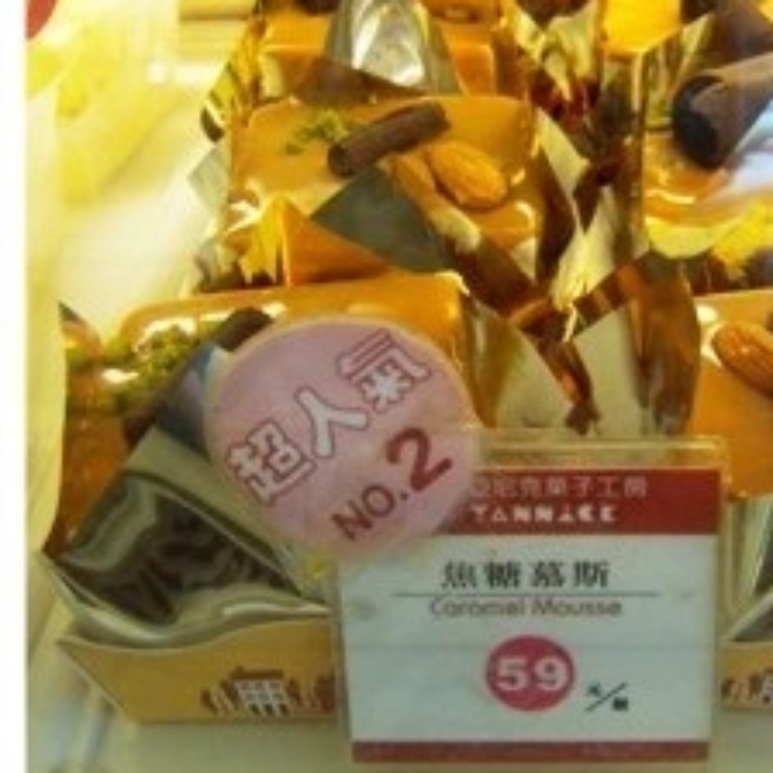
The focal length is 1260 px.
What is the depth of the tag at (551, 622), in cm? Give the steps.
Edges: (335, 603), (719, 603)
Actual size ≈ 8.0 cm
Apparent size = 719 - 335 = 384 px
Depth = focal length * actual size / apparent size = 1260 * 8.0 / 384 = 26.2 cm
